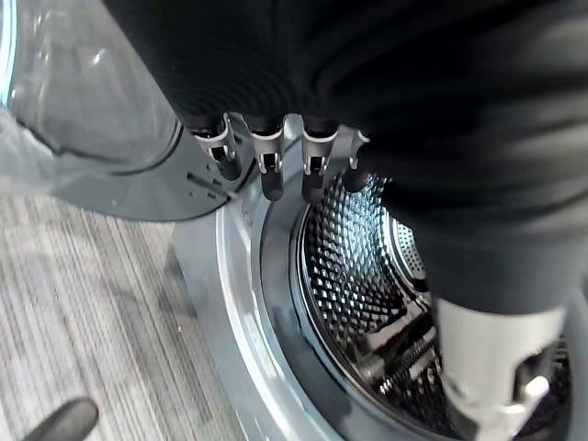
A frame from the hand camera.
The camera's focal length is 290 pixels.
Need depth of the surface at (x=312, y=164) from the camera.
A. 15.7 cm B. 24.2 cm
A. 15.7 cm
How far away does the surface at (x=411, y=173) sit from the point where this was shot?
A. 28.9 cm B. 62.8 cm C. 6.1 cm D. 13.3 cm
C. 6.1 cm
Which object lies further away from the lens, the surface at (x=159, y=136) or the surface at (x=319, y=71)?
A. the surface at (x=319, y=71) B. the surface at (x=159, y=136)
B. the surface at (x=159, y=136)
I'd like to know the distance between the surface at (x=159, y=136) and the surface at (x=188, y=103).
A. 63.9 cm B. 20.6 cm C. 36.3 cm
B. 20.6 cm
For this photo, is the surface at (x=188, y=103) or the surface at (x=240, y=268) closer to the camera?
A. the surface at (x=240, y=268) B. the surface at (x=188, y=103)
B. the surface at (x=188, y=103)
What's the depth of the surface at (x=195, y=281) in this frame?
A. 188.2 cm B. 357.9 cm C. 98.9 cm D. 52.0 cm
D. 52.0 cm
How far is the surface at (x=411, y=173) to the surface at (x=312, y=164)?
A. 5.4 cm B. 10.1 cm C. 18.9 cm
B. 10.1 cm
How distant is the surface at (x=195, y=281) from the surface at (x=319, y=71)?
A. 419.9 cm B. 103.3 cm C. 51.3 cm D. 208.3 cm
C. 51.3 cm
